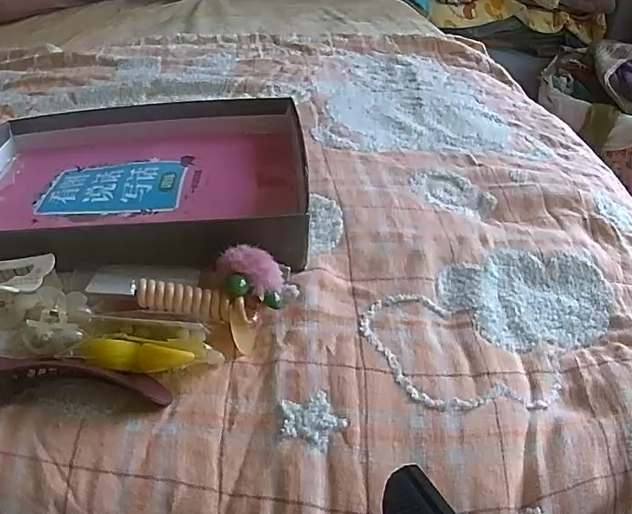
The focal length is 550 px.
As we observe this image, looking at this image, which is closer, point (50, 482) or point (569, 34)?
point (50, 482)

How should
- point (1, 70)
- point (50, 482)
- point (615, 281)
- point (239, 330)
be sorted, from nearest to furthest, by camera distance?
1. point (50, 482)
2. point (239, 330)
3. point (615, 281)
4. point (1, 70)

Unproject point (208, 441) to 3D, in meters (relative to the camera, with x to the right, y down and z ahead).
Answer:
(-0.052, 0.092, 0.257)

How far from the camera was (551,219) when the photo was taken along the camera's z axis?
0.44 metres

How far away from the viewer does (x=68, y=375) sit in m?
0.26

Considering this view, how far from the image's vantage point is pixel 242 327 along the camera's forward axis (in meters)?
0.31

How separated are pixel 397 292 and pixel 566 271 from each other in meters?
0.14

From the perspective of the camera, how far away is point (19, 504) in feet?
0.71

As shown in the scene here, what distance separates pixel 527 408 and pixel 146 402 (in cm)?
21.5

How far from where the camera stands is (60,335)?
0.29m

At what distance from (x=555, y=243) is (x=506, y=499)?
0.23m

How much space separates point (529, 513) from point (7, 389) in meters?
0.29

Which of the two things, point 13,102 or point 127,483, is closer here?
point 127,483

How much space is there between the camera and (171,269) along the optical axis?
1.137ft

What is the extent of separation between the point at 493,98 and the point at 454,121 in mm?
126

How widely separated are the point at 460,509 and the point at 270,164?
0.33 meters

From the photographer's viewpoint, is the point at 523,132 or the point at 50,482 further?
the point at 523,132

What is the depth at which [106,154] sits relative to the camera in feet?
1.62

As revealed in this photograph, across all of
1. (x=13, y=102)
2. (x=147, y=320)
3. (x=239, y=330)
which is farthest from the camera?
(x=13, y=102)

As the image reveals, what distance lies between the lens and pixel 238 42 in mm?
833

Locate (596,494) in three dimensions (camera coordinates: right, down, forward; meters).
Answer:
(0.159, 0.116, 0.245)

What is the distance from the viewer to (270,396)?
281 mm

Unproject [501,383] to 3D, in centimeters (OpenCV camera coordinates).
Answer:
(11.1, 6.8, 29.9)
